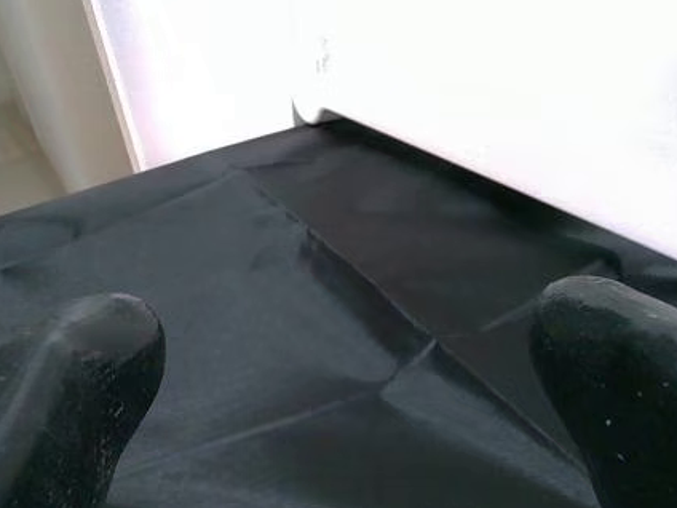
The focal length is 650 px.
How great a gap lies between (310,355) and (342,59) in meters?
0.297

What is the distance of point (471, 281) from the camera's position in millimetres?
329

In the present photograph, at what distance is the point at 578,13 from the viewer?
0.313 m

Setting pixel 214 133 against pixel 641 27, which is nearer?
pixel 641 27

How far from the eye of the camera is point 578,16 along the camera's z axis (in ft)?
1.029

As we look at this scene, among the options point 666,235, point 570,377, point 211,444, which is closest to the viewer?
point 570,377

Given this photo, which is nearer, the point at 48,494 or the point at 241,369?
the point at 48,494

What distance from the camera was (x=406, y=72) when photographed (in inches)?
17.49

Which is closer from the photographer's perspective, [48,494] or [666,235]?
[48,494]

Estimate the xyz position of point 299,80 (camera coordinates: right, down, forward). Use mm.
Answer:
(-36, -154, 585)

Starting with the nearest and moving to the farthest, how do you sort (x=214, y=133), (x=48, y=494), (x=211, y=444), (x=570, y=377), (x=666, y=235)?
(x=48, y=494) → (x=570, y=377) → (x=211, y=444) → (x=666, y=235) → (x=214, y=133)

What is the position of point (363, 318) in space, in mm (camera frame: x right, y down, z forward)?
(11, 31, 310)

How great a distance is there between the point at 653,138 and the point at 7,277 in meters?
0.366

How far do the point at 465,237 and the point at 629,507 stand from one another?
0.971 feet

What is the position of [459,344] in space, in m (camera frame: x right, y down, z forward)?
(0.051, 0.039, 0.284)

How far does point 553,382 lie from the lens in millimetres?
97

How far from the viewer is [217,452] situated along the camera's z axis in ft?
0.785

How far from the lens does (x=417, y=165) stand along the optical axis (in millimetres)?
477

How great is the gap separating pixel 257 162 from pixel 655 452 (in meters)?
0.463

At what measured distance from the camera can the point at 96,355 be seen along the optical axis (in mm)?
75

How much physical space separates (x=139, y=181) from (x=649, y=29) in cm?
37.0

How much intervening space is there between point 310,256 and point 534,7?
17.1 centimetres

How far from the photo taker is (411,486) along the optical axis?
0.714 feet
